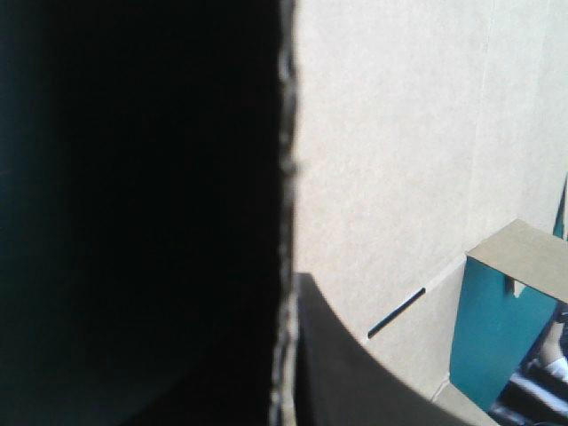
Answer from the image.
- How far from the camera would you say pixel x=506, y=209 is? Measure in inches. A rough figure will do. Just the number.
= 14
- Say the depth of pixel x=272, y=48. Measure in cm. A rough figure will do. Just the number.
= 13
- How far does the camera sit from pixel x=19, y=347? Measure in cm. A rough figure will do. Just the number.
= 10
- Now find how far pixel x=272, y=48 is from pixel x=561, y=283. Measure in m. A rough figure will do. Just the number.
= 0.23
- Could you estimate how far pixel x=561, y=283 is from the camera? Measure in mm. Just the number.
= 262
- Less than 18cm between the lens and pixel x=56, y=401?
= Yes.
